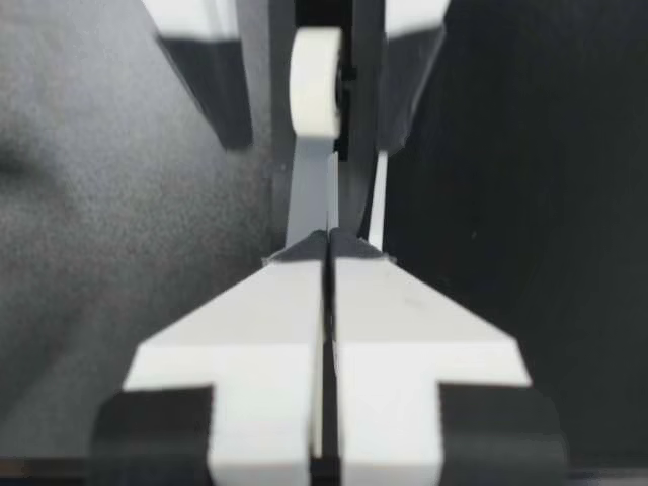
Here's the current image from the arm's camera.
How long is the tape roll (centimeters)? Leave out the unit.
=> 4.9
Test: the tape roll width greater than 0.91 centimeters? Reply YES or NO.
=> YES
